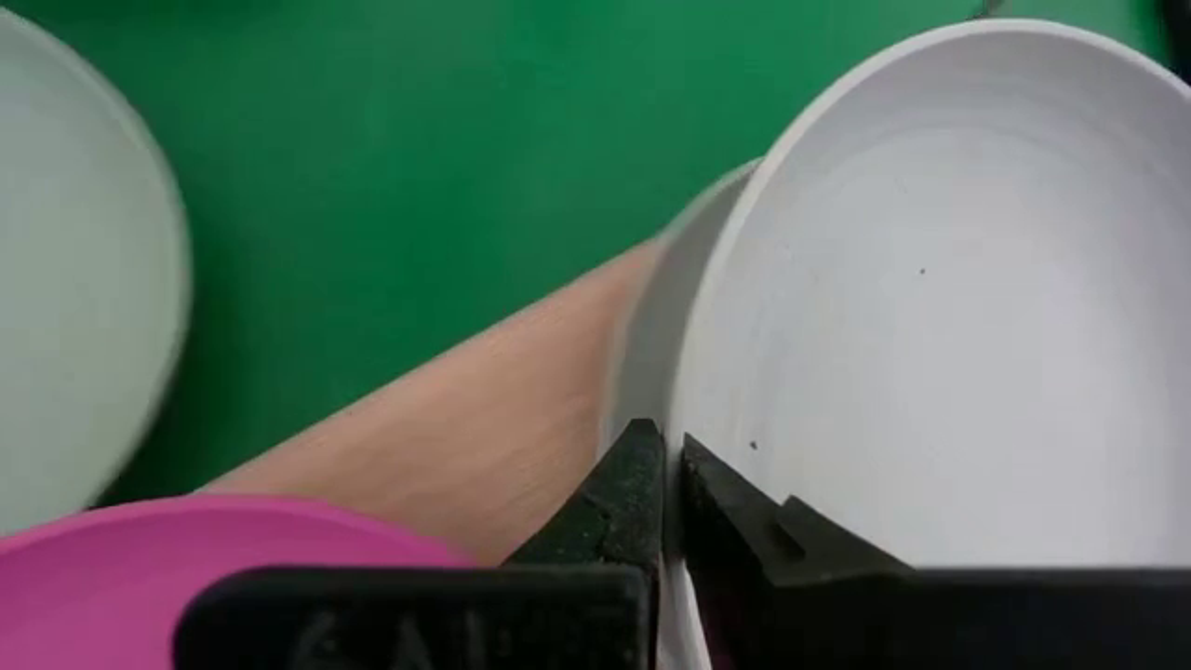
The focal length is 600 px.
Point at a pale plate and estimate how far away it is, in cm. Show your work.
Pixel: (93, 235)
Edges: (94, 73), (94, 495)
Size in the image = 495 - 73 = 422 px
Real size: about 12.2 cm
Distance from the camera = focal length * real size / size in the image = 600 * 12.2 / 422 = 17.3 cm
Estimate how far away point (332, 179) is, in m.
0.215
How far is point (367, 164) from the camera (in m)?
0.220
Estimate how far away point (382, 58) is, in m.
0.232
